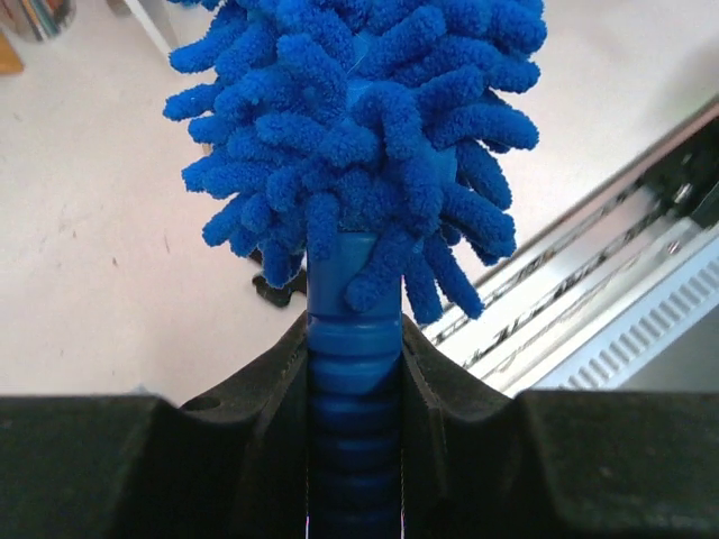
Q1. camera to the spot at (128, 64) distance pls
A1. about 0.532 m

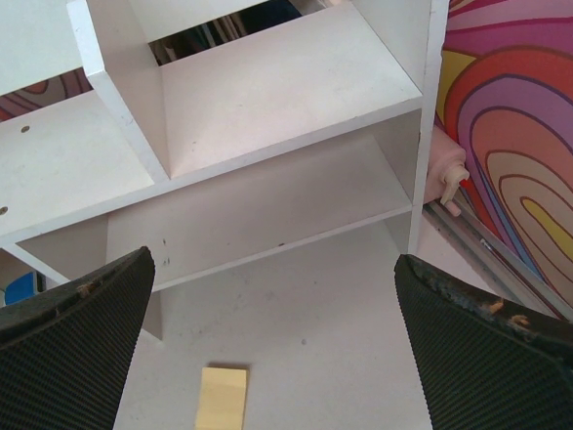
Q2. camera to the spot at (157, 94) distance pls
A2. about 0.303 m

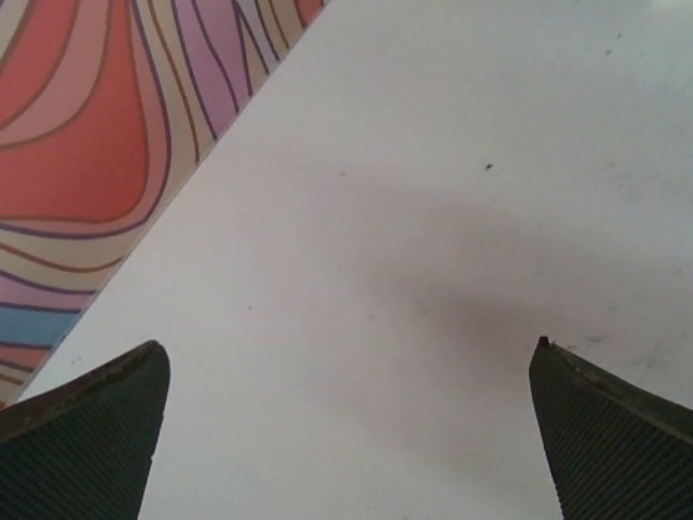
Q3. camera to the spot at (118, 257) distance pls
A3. about 0.447 m

